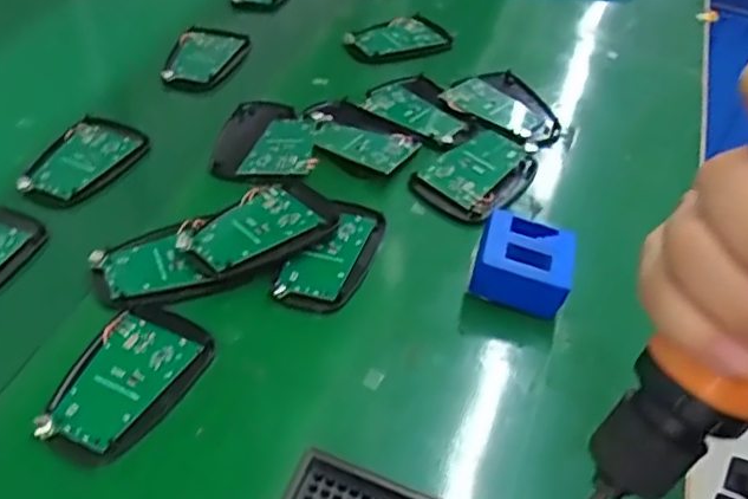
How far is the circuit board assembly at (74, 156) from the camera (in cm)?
50.7
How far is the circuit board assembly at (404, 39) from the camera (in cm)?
63.2
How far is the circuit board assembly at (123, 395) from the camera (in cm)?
36.8
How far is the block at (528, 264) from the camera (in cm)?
41.5
